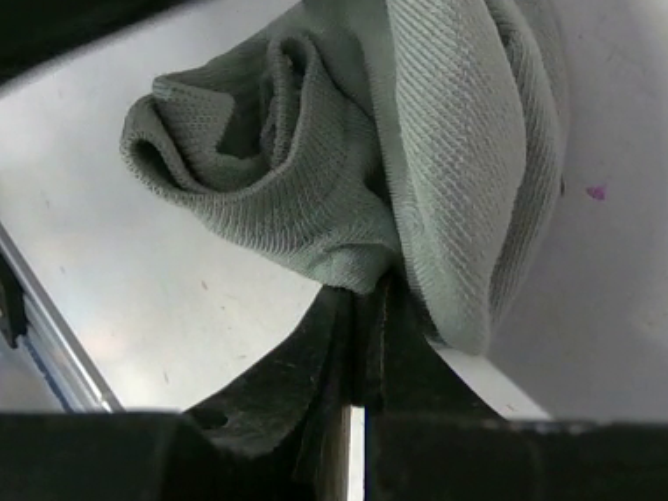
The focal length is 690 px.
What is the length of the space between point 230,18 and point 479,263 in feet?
0.345

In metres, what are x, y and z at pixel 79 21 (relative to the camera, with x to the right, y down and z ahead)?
(-0.035, -0.032, 0.096)

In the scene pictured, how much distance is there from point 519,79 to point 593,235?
0.032 meters

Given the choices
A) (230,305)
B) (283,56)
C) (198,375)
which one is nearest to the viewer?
(283,56)

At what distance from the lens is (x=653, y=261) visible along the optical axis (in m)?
0.106

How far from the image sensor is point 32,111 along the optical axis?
0.318 metres

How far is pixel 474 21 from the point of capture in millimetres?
88

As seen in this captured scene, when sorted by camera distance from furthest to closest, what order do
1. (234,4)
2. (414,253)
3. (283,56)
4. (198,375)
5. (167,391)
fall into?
(167,391) → (198,375) → (234,4) → (283,56) → (414,253)

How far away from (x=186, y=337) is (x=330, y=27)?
0.581ft

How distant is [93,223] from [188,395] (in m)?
0.085

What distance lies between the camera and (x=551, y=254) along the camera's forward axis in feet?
0.399

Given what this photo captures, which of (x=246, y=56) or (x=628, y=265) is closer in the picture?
(x=628, y=265)

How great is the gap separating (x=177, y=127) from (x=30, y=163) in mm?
258

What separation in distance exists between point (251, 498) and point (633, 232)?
3.18 inches

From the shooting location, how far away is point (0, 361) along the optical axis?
56.8cm

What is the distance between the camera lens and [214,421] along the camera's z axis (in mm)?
75

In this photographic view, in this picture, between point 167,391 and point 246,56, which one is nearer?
point 246,56

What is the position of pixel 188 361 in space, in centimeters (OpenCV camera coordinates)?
(-5.7, 4.3, 28.0)

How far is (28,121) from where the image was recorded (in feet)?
1.074

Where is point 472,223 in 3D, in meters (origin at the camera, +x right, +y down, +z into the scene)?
(0.019, -0.004, 0.095)

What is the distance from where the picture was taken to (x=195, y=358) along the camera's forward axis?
27.4cm

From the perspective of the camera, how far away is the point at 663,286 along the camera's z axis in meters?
0.106

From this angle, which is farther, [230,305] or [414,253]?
[230,305]
